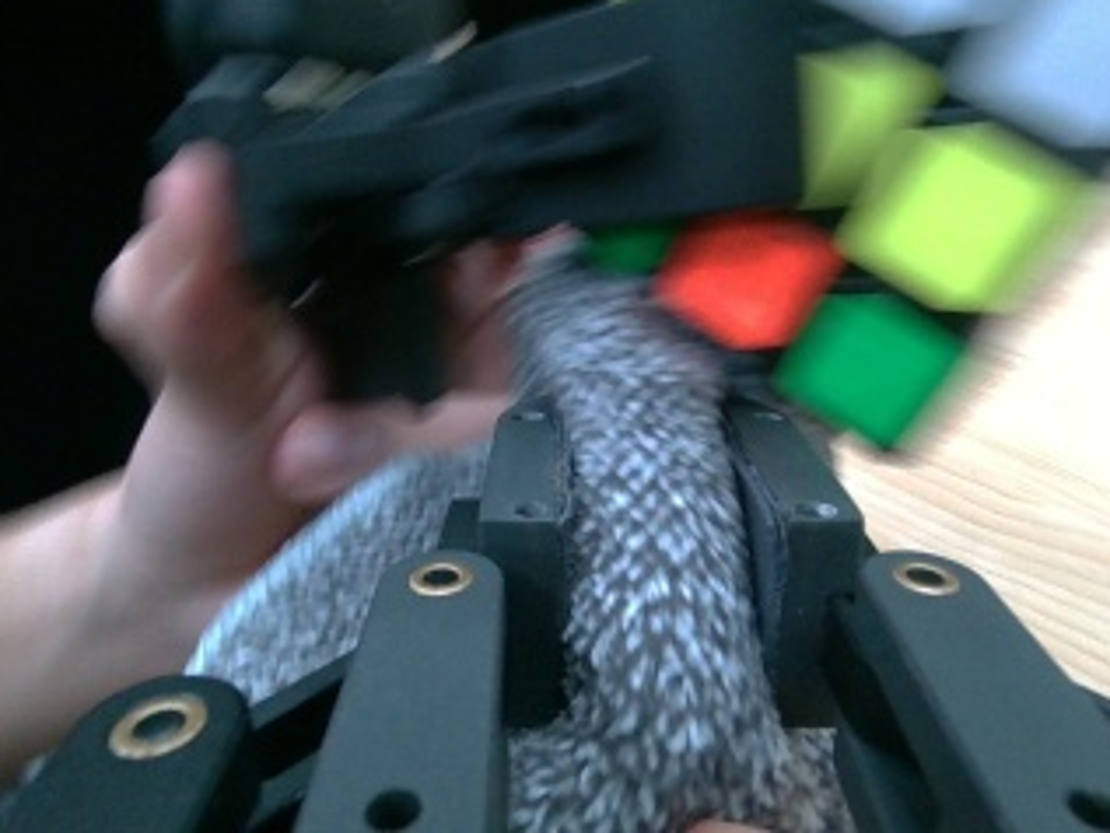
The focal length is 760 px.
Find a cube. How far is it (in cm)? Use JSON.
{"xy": [866, 222], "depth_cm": 7.8}
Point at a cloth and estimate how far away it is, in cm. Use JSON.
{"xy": [660, 589], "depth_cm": 7.4}
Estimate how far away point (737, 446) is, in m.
0.09
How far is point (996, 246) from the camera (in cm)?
7.2
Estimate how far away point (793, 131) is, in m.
0.07
